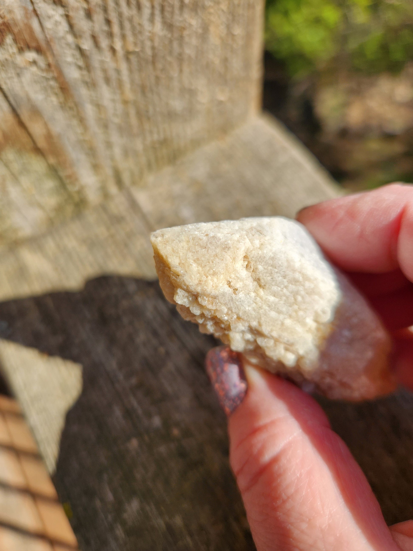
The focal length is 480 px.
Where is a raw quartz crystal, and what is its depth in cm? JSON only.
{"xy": [276, 302], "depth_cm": 9.2}
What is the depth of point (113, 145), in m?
0.109
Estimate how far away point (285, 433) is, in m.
0.093
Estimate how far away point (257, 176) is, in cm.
12.5
